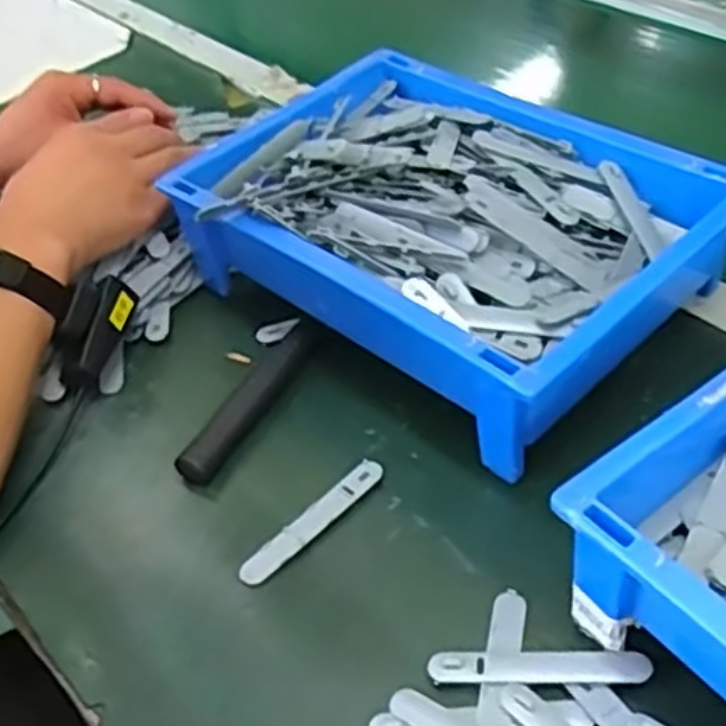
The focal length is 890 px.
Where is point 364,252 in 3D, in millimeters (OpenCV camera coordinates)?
(1, -62, 502)

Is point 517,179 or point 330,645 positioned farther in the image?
point 517,179

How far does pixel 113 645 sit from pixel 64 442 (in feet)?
0.477

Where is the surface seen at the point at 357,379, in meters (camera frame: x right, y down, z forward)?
(-0.003, 0.010, 0.533)

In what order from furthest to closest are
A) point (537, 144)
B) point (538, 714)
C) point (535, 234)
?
1. point (537, 144)
2. point (535, 234)
3. point (538, 714)

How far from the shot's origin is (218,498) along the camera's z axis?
49.6cm

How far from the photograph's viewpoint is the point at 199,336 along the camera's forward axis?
1.959 feet

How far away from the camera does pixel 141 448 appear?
53.0cm

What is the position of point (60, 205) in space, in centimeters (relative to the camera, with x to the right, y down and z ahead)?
(-19.0, -9.9, 56.5)

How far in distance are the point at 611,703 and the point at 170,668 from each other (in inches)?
7.92

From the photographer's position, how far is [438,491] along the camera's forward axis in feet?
1.562

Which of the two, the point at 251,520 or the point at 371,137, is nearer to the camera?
the point at 251,520

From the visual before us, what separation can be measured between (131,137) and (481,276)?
275 mm

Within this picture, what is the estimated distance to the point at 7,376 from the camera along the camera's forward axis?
49.9 centimetres

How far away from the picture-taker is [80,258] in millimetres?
556

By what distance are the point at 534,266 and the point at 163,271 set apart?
25.7 cm

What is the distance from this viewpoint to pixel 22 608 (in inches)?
17.82

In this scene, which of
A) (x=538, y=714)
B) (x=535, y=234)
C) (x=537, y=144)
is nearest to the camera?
(x=538, y=714)

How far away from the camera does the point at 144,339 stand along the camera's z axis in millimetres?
588

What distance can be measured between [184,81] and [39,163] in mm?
285

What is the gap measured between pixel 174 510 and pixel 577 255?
10.58 inches

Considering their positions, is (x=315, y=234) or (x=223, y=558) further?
(x=315, y=234)

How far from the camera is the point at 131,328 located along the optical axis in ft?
1.917
